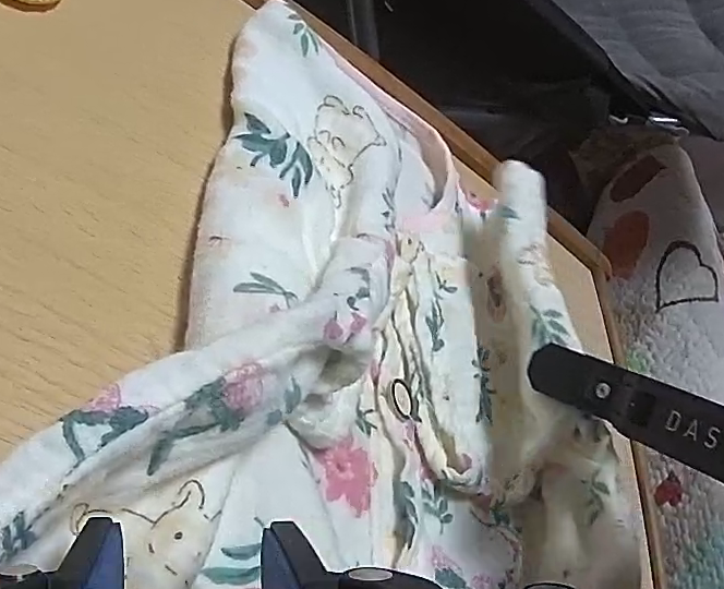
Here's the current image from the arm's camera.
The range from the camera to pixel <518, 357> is 0.30 m.
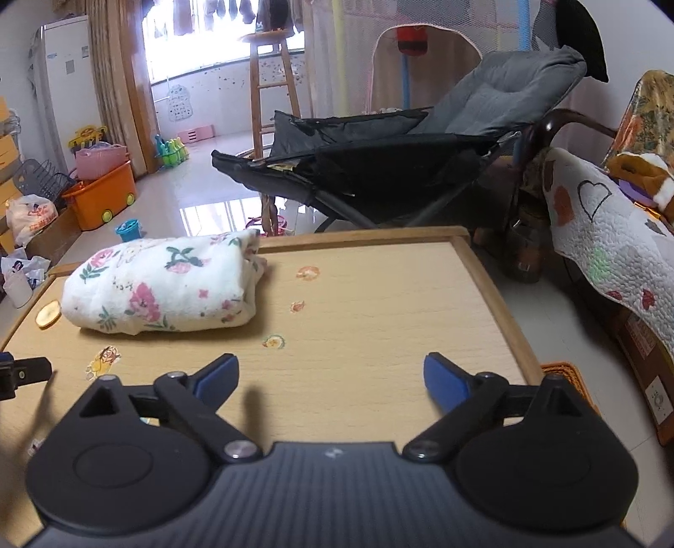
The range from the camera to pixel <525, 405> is 0.07 m.
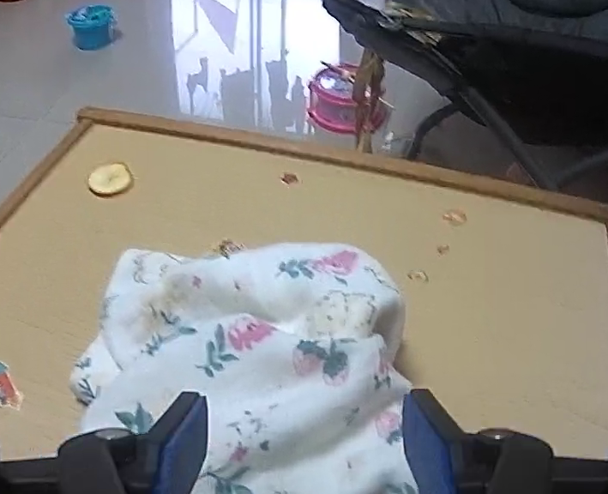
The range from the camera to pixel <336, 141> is 1.34 m.
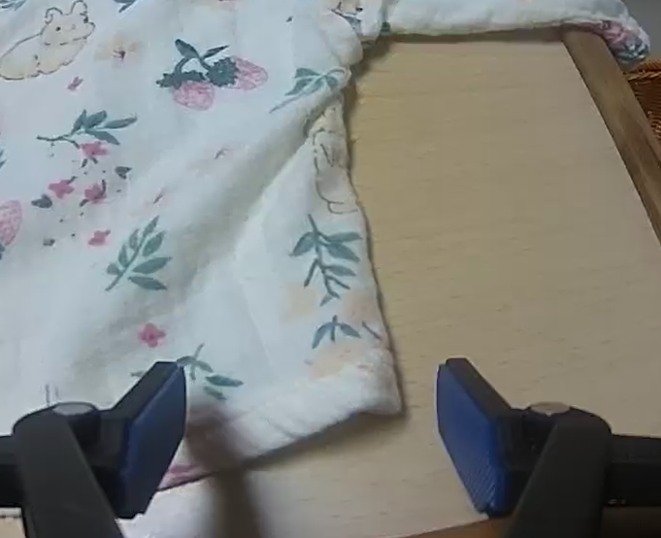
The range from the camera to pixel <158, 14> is 0.25 m.
